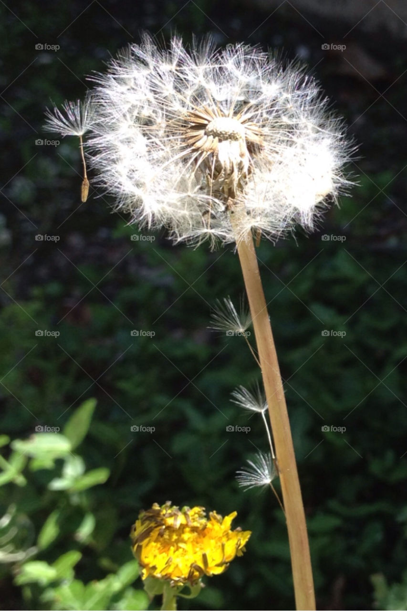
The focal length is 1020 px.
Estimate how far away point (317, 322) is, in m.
0.274
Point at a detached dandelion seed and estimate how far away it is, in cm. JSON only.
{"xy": [73, 127], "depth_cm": 17.9}
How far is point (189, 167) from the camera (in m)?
0.160
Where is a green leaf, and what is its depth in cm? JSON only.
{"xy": [43, 445], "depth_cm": 22.7}
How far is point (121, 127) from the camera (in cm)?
17.5
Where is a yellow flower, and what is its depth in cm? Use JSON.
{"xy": [184, 542], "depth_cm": 17.2}
